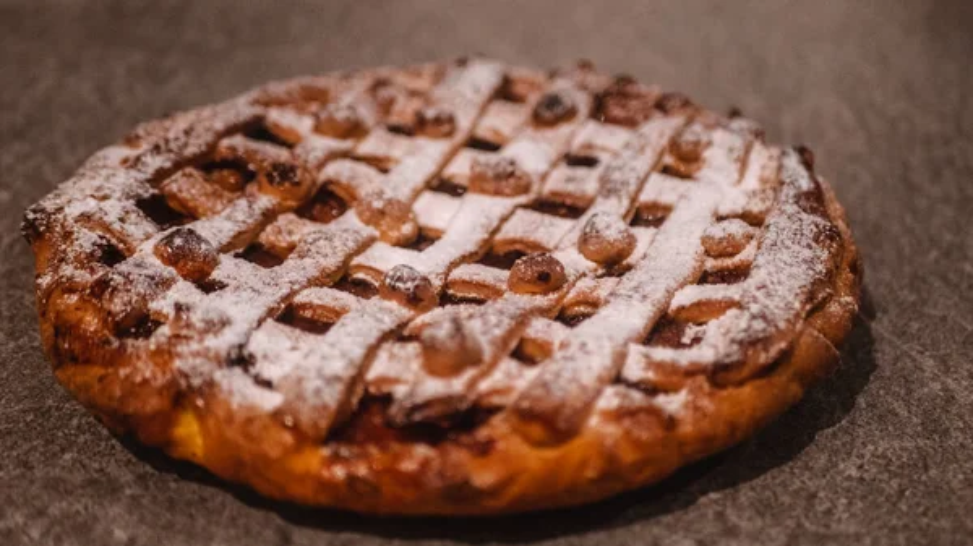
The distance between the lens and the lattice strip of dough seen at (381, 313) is 45 centimeters.
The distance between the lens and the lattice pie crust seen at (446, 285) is 48 centimeters.
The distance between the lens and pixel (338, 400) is 42 centimeters.
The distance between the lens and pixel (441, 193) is 53 centimeters.
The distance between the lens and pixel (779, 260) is 47 centimeters.
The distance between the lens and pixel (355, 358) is 42 centimeters.
